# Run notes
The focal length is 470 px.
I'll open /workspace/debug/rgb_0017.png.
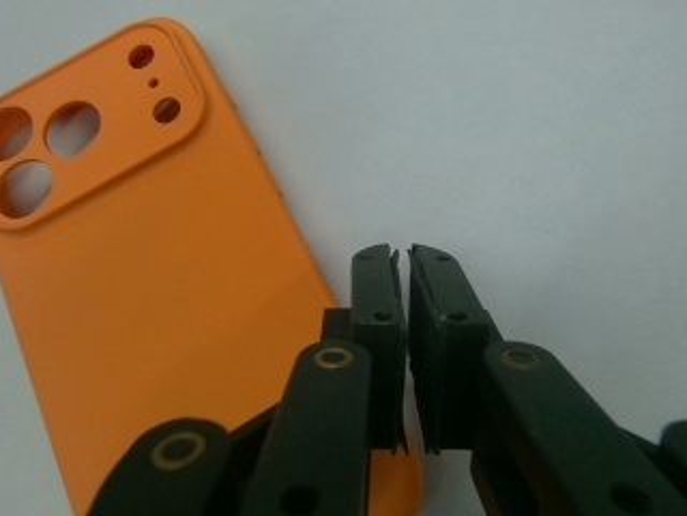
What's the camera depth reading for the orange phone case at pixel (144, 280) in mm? 117
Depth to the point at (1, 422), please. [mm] 124
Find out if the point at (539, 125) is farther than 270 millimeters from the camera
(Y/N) N
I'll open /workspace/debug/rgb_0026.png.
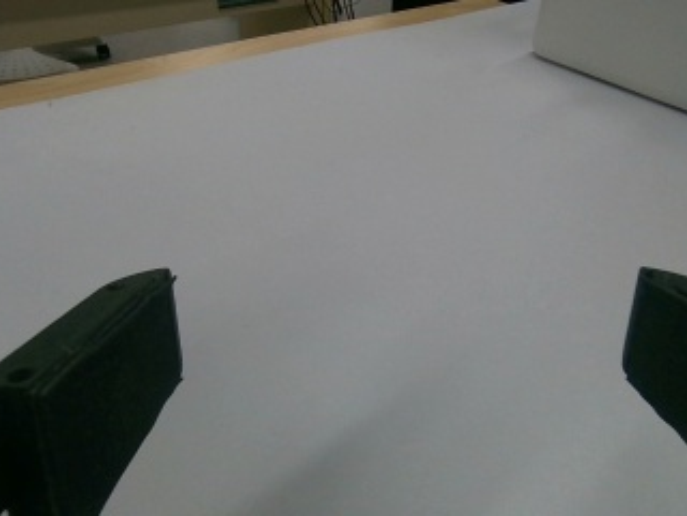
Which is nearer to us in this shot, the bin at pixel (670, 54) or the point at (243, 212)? point at (243, 212)
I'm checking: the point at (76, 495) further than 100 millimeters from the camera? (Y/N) N
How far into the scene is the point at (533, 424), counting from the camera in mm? 159
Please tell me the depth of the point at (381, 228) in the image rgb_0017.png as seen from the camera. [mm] 123
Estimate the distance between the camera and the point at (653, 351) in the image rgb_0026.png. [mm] 84
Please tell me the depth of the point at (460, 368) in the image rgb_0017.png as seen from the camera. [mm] 71
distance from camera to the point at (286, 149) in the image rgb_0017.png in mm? 132
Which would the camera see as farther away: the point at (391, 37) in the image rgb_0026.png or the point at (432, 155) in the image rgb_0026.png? point at (391, 37) in the image rgb_0026.png
